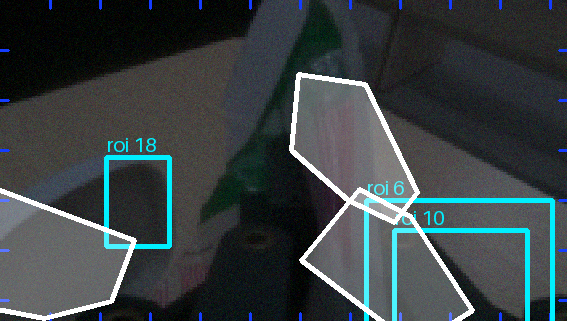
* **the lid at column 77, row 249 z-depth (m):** 0.155
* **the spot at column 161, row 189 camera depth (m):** 0.170
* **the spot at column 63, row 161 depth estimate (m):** 0.408
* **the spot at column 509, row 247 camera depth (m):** 0.398
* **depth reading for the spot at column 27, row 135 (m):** 0.432
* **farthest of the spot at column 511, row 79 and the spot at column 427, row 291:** spot at column 511, row 79
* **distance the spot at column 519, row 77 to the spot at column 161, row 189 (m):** 2.336
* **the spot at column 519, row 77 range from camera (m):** 2.139
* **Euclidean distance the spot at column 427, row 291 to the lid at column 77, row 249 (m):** 0.133
